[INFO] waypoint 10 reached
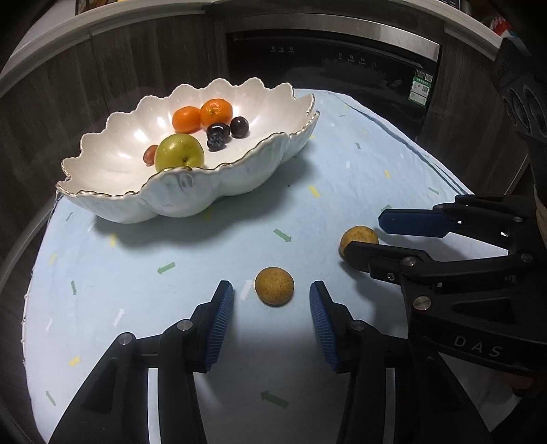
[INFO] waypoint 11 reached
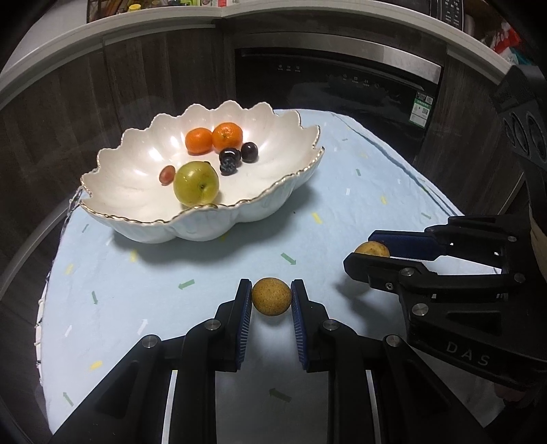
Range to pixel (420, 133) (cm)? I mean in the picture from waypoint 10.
37.5 cm, roughly.
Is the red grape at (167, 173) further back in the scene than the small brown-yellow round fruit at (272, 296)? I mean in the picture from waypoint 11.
Yes
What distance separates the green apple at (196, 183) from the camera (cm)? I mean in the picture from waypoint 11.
Roughly 18.7 cm from the viewpoint.
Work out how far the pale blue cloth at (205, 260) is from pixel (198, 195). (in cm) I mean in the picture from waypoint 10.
I'd say 4.8 cm.
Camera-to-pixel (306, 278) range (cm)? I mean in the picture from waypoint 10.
It's about 13.5 cm away.
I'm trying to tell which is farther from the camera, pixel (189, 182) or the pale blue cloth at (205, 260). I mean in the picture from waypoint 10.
The pale blue cloth at (205, 260) lies farther out.
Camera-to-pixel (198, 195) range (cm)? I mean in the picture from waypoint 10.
Approximately 12.2 cm.
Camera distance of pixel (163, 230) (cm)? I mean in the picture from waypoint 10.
It's roughly 16.2 cm from the lens.
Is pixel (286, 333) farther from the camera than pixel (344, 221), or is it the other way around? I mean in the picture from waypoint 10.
That would be pixel (344, 221).
